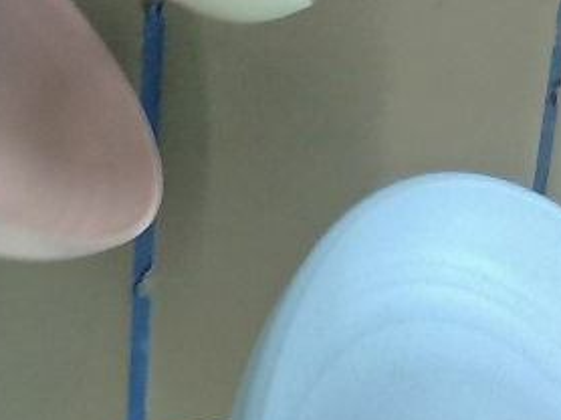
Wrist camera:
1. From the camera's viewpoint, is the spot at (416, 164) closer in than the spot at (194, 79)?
nope
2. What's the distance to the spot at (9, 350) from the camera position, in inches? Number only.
16.6
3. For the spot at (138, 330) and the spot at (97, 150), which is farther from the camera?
spot at (138, 330)
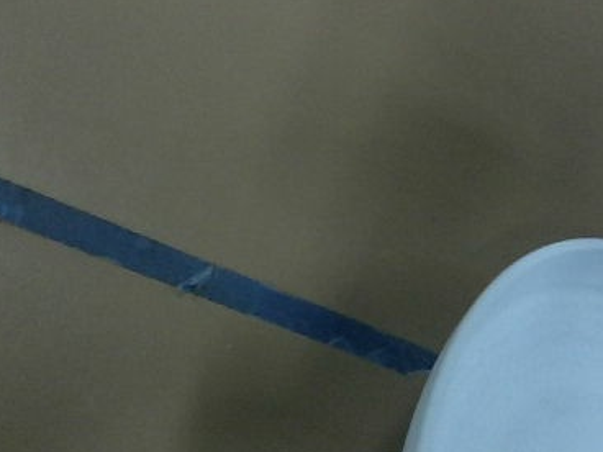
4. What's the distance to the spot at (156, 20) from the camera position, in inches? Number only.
8.1
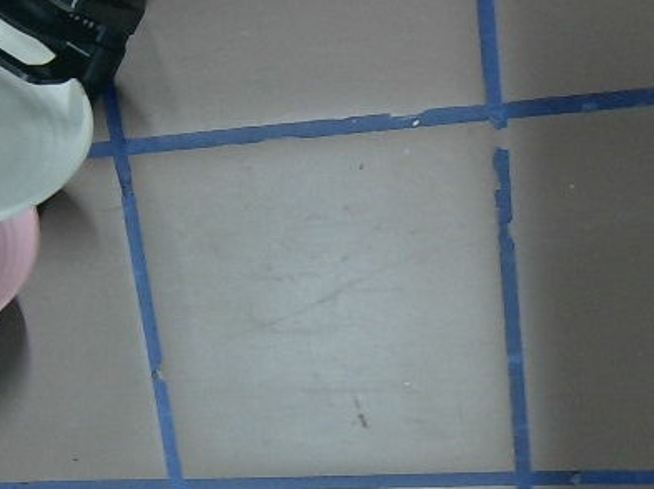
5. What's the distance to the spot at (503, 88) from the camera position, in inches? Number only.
18.0
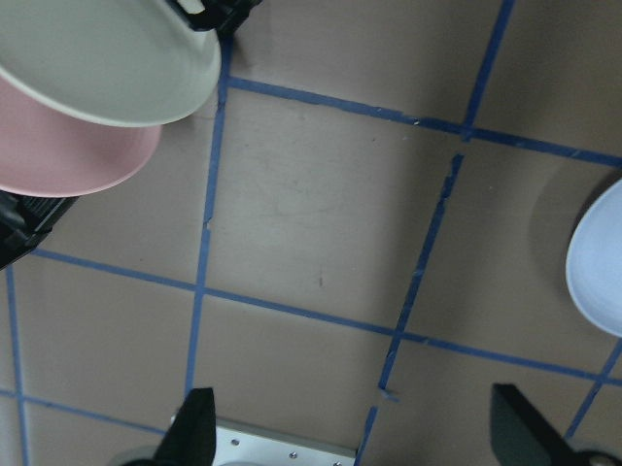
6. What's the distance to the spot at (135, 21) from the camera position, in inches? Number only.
15.2
